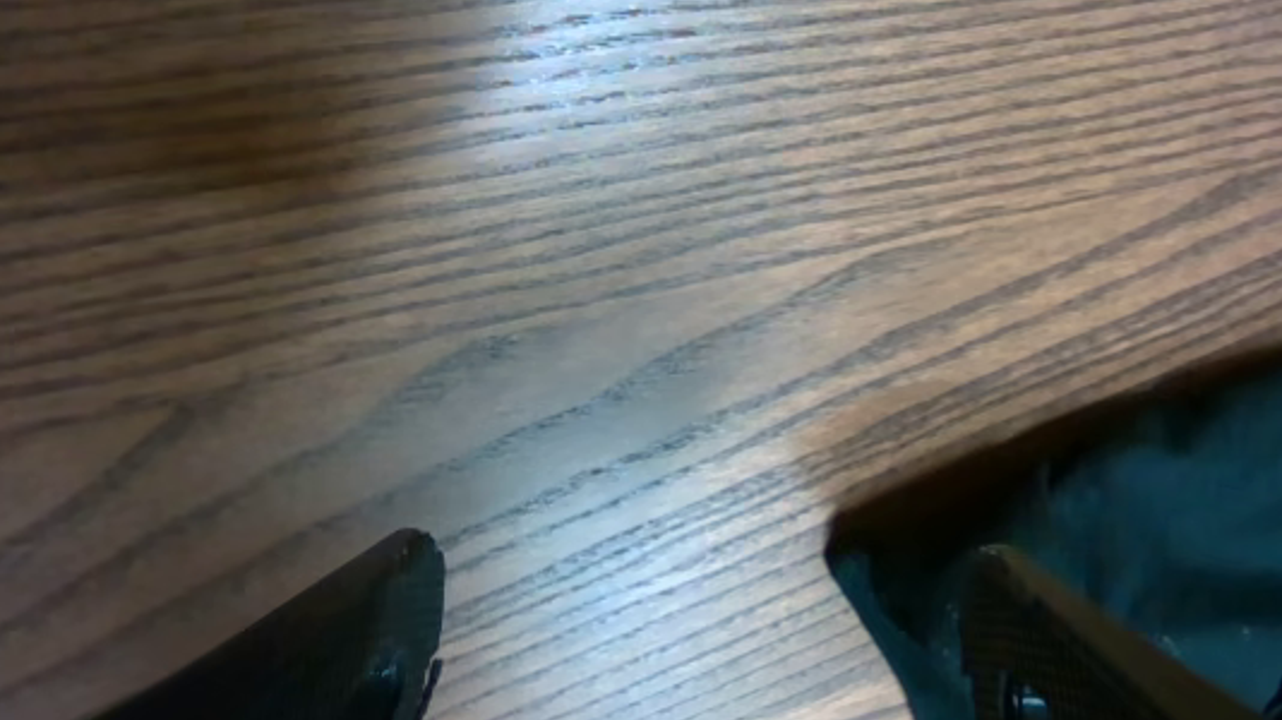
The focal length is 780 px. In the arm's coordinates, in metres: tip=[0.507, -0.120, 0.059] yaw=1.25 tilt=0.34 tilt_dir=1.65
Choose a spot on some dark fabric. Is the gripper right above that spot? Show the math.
Dark fabric: pixel (1251, 522)
Spot straight below the gripper: (602, 366)
Gap right in the picture ~ 0.175 m
Gap up in the picture ~ -0.064 m
Picture right, in the arm's axes = (cos(yaw), sin(yaw)) = (cos(1.25), sin(1.25)) = (0.315, 0.949)
Picture up, in the arm's axes = (-sin(yaw), cos(yaw)) = (-0.949, 0.315)
Move = gap right * picture right + gap up * picture up = 0.175 * (0.315, 0.949) + (-0.064) * (-0.949, 0.315) = (0.116, 0.146) m
New position = tip + move = (0.507, -0.120) + (0.116, 0.146) = (0.623, 0.026) m
Distance to move = sqrt(0.116**2 + 0.146**2) = 0.186 m
Lined up (within 0.02 m)? 0.186 >= 0.02, so no
